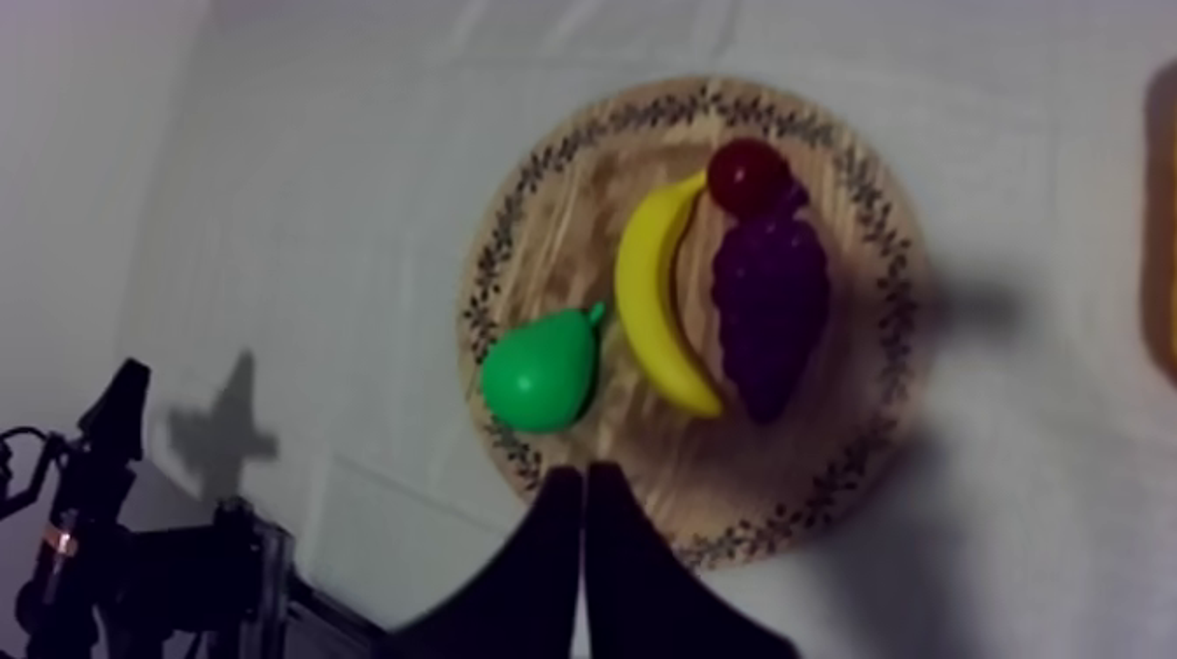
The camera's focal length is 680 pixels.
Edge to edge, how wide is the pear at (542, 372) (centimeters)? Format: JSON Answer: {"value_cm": 6.9}
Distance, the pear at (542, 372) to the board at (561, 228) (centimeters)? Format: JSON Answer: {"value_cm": 11.4}
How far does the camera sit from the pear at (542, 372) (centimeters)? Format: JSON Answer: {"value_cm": 39.2}
